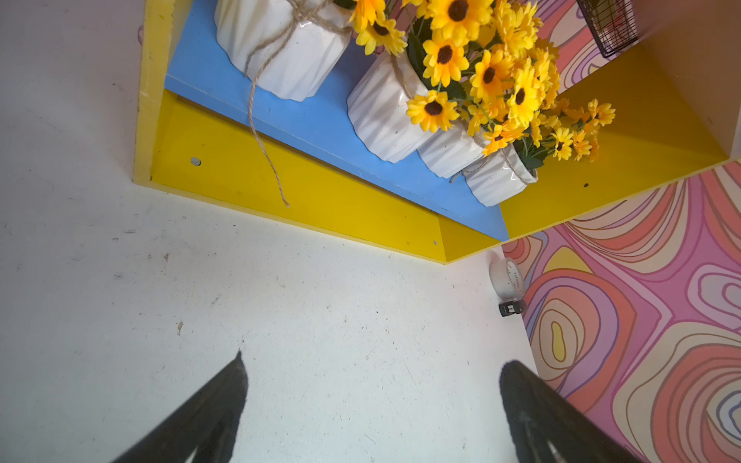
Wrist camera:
Q: What's the straight-line gap from fingertip to the white ribbed sunflower pot at (248,20)?
A: 210 millimetres
Q: What's the distance between the gripper's fingertips and the blue board at (312,126)?
A: 198 millimetres
